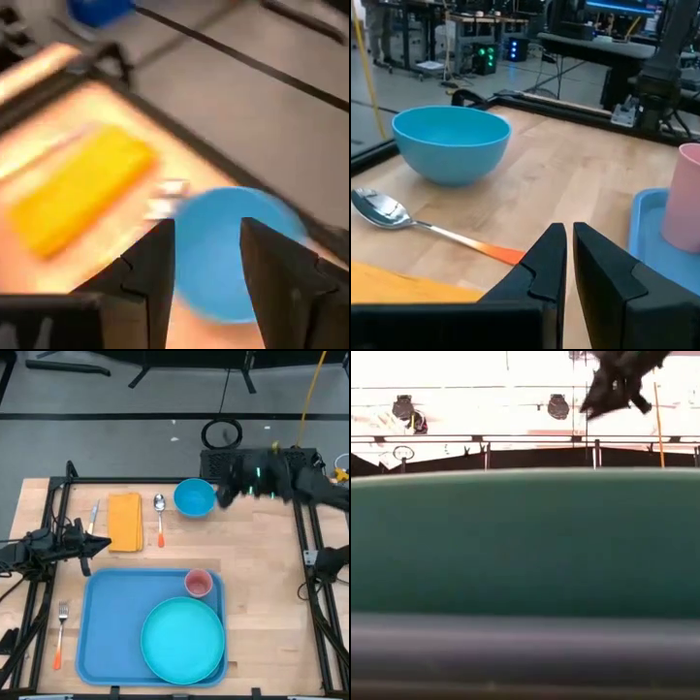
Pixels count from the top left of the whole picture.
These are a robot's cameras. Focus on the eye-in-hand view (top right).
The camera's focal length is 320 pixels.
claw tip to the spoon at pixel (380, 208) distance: 29 centimeters
